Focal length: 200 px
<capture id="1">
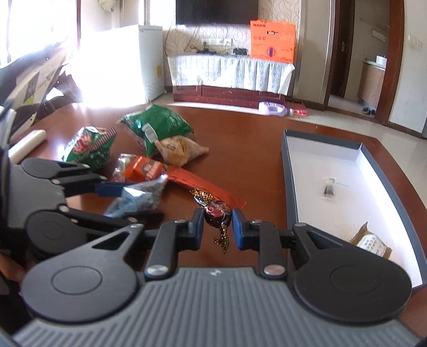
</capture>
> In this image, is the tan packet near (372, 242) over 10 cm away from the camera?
yes
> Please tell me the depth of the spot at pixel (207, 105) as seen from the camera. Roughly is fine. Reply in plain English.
Estimated at 198 cm.
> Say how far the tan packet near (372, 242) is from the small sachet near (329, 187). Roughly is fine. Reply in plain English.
roughly 12 cm
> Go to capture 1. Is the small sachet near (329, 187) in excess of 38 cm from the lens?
no
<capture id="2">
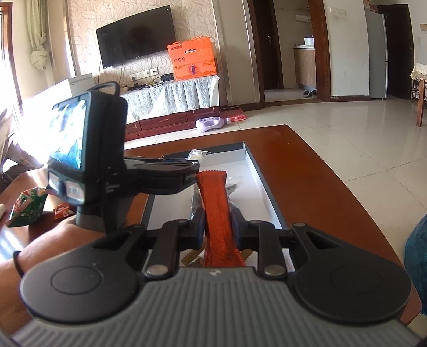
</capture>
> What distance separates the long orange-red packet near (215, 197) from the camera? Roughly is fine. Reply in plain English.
The long orange-red packet near (215, 197) sits about 13 cm away.
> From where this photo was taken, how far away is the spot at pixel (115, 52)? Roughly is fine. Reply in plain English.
Depth: 185 cm.
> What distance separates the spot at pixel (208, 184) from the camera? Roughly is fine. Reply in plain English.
Approximately 14 cm.
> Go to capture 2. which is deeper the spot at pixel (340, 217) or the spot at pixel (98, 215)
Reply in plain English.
The spot at pixel (340, 217) is deeper.
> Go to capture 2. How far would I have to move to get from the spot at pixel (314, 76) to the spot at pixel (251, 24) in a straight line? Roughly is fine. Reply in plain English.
148 cm or so.
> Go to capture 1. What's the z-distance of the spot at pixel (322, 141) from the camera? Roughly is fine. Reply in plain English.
Looks like 34 cm.
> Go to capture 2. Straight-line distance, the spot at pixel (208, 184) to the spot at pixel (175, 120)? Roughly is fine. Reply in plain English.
They're about 197 cm apart.
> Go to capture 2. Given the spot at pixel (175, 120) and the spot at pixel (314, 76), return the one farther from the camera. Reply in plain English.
I'd go with the spot at pixel (314, 76).
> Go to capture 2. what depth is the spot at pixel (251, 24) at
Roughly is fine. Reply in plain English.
178 cm, roughly.
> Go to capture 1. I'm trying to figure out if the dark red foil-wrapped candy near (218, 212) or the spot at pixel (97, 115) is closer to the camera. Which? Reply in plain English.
The dark red foil-wrapped candy near (218, 212) is the nearer one.
